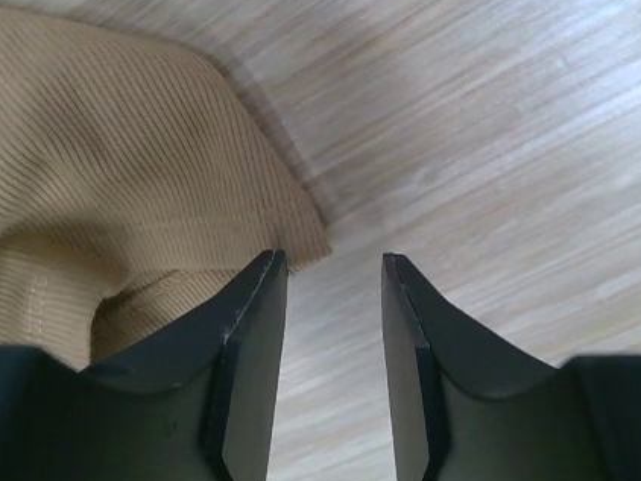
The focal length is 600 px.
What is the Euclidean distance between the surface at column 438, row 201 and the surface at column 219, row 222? 0.057 m
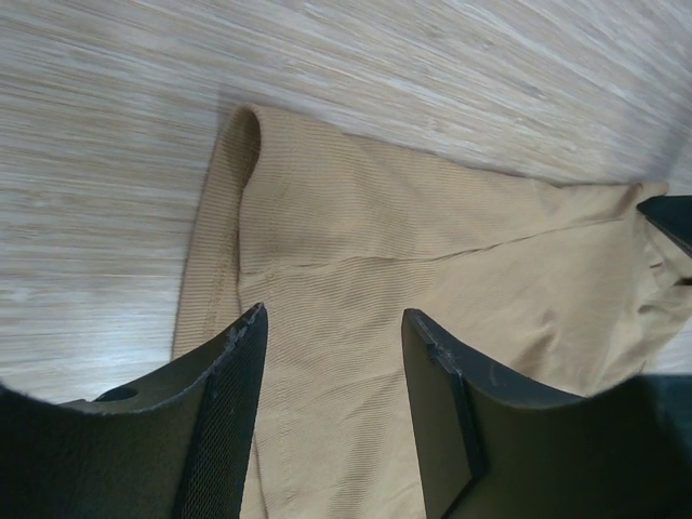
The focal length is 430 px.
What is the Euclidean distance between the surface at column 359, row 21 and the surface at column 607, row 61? 0.191 m
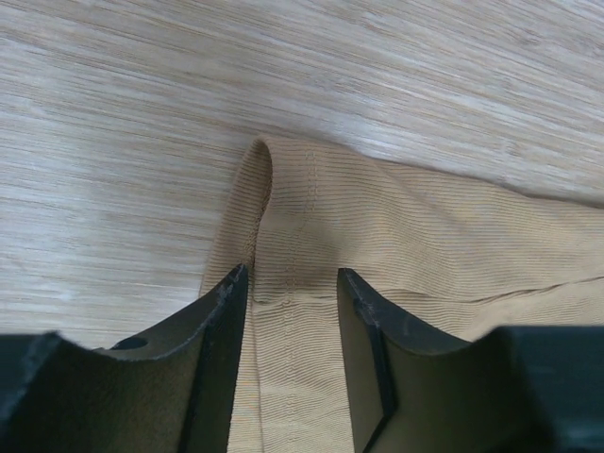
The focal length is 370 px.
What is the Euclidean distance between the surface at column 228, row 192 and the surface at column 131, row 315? 0.065 m
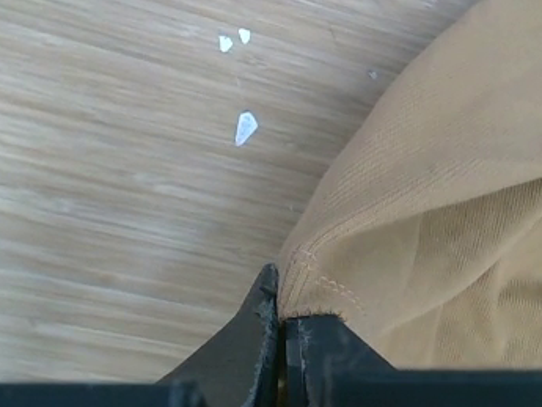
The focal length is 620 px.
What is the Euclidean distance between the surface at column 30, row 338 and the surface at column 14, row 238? 0.041 m
